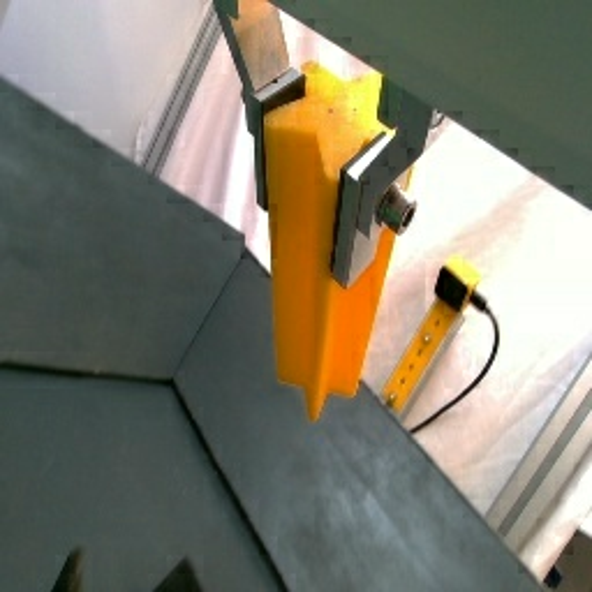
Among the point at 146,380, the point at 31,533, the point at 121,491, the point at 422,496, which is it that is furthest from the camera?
the point at 146,380

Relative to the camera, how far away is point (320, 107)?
0.134 metres

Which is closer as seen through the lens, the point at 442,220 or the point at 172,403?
the point at 172,403

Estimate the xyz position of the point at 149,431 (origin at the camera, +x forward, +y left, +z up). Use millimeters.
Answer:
(404, 157, -112)

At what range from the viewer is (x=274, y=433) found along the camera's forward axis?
1.466 ft

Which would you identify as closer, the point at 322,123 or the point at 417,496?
the point at 322,123

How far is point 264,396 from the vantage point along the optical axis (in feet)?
1.560

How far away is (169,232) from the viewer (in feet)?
1.660

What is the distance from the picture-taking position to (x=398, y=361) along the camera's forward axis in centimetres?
57.3

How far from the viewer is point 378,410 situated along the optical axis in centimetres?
46.8

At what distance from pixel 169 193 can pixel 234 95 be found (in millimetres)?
451

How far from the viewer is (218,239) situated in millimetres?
588

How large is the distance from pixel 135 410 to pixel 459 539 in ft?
1.222

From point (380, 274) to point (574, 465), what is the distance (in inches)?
15.82

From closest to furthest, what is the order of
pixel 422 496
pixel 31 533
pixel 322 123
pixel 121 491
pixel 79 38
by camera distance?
pixel 322 123
pixel 31 533
pixel 121 491
pixel 422 496
pixel 79 38

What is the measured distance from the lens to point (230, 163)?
0.858 metres

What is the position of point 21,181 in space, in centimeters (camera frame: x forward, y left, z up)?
(35.6, 26.5, 8.7)

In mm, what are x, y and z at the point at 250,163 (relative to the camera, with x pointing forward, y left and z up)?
(823, 87, 231)

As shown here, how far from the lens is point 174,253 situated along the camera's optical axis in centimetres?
50.9

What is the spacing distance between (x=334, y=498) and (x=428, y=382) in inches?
8.93

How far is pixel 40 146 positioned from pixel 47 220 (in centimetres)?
5.9

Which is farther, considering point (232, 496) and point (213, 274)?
point (213, 274)

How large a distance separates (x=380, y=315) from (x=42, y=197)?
1.557 ft
